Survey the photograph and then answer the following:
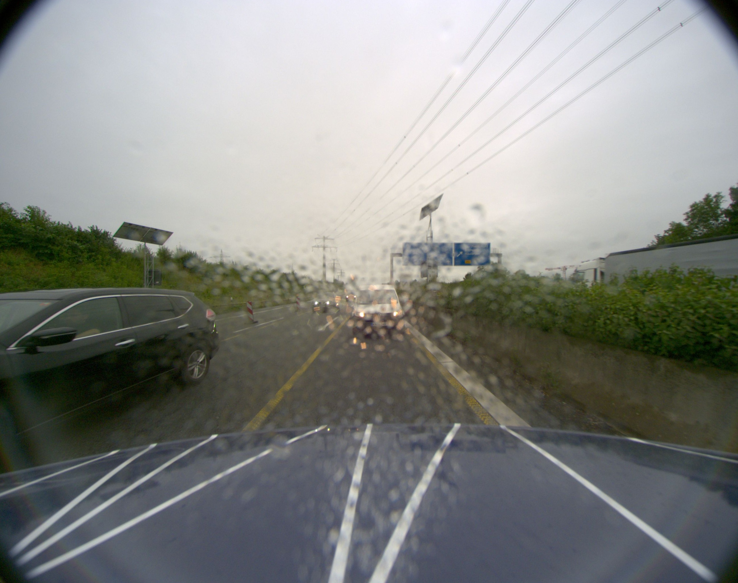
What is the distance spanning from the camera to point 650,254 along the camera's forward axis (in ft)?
45.2

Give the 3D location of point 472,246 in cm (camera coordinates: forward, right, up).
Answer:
(4732, 1864, 871)

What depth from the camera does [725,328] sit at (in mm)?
2110

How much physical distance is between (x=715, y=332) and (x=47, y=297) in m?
23.7

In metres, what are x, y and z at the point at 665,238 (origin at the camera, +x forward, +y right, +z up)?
(27.47, 31.30, 5.87)

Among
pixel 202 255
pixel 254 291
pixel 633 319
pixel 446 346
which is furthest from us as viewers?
pixel 254 291

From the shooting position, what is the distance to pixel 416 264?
47.4 meters

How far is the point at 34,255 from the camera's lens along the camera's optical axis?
55.6ft

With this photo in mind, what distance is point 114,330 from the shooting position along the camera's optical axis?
3304mm

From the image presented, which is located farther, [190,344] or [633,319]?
[190,344]

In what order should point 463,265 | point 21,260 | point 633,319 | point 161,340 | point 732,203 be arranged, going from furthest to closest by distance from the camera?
point 463,265 → point 732,203 → point 21,260 → point 161,340 → point 633,319

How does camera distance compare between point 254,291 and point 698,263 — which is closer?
point 698,263

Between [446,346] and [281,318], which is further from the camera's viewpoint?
[281,318]

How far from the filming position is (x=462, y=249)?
4735 centimetres

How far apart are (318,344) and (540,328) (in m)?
6.20

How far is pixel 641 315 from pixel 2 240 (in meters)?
29.3

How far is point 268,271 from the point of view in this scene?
58.3m

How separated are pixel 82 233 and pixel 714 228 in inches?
2160

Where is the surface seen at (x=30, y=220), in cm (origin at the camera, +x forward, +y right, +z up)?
(1815, -2382, 519)

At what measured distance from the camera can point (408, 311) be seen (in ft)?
52.0

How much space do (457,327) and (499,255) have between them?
4572 cm

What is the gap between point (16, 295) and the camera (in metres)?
13.1

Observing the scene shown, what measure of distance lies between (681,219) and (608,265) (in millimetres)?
19643
